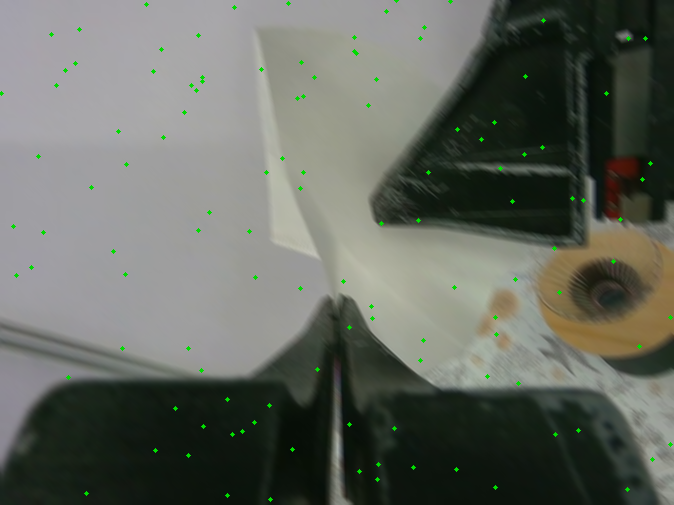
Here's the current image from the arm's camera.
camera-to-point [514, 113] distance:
12.3 centimetres
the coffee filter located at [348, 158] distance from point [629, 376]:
45.6 centimetres
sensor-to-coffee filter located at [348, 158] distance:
17.3 centimetres
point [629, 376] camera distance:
45.2 centimetres
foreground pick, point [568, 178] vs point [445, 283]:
point [568, 178]
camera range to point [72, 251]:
58.1 centimetres
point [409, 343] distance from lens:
18.0 centimetres
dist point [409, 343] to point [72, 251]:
57.8 centimetres
